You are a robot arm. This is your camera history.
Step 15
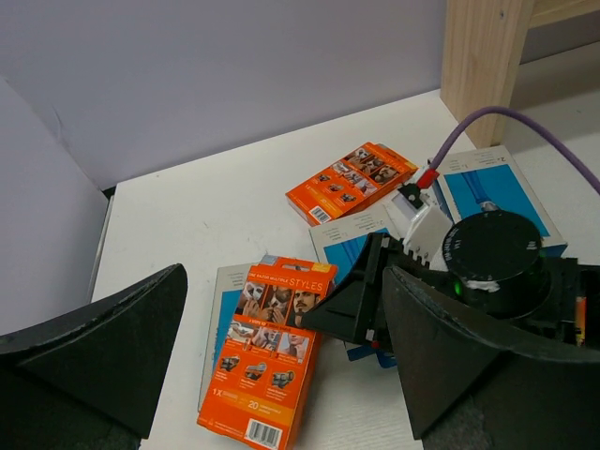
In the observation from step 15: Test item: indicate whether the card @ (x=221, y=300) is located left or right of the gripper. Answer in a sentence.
Relative to the end effector, the card @ (x=221, y=300) falls on the left.

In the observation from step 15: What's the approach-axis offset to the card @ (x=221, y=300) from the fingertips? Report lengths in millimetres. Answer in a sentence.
Counting only the direction the gripper points, the card @ (x=221, y=300) is ahead of the jaw tips by 150 millimeters.

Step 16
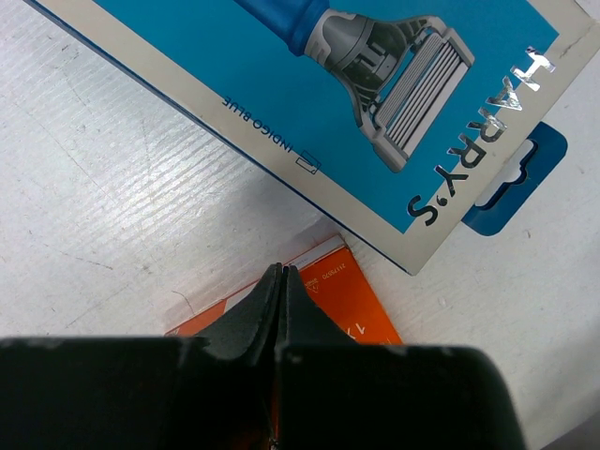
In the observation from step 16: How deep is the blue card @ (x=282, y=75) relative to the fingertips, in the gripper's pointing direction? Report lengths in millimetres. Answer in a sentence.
The along-axis distance from the fingertips to the blue card @ (x=282, y=75) works out to 39 millimeters.

